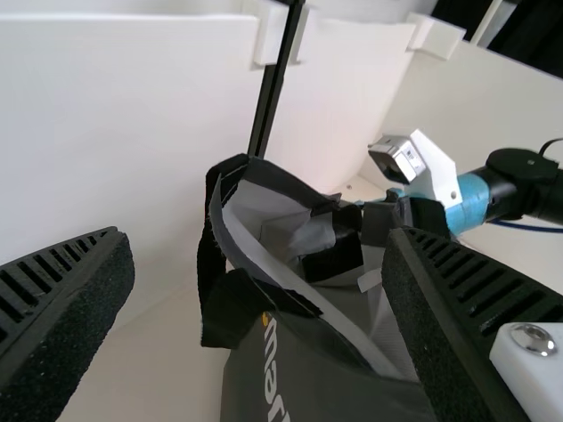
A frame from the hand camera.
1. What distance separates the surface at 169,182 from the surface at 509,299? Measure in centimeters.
37.8 cm
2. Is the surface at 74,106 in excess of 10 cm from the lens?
yes
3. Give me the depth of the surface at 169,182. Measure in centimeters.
40.4 cm
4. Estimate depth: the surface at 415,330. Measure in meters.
0.089 m
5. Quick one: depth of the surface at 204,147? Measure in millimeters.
415 mm
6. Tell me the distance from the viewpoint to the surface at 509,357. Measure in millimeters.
62 mm
